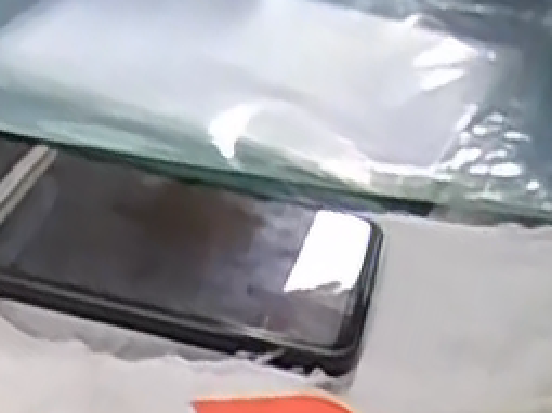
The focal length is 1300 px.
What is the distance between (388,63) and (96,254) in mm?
196

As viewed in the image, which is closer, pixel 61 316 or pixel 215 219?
pixel 61 316

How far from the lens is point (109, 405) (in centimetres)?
36.8

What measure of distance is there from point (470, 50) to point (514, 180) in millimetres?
105

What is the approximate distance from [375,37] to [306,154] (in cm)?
9.9

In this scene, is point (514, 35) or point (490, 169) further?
point (514, 35)

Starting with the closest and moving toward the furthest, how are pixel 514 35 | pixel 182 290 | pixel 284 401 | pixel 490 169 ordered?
pixel 284 401
pixel 182 290
pixel 490 169
pixel 514 35

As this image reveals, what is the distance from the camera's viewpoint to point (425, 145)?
512mm

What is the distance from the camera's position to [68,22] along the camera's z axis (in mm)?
585

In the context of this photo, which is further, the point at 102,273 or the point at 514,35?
the point at 514,35

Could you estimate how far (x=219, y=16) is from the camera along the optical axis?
0.584 metres

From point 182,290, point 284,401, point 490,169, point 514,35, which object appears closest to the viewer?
point 284,401

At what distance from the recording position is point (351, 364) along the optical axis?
1.313ft

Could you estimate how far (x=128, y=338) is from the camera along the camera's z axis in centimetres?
40.1

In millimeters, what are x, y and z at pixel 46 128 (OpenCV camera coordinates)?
(-90, -31, 511)

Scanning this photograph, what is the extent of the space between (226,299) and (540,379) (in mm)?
100

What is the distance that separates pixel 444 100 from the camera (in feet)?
1.765

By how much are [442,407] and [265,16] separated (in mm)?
255

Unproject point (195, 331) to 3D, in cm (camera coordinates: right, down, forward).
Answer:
(-2.5, 3.9, 40.1)

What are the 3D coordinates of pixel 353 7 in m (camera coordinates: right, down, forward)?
(0.036, -0.091, 0.600)

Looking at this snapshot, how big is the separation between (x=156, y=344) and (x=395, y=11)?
0.257 metres

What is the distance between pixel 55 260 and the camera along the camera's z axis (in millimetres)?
410

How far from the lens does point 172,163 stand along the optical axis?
49.0cm
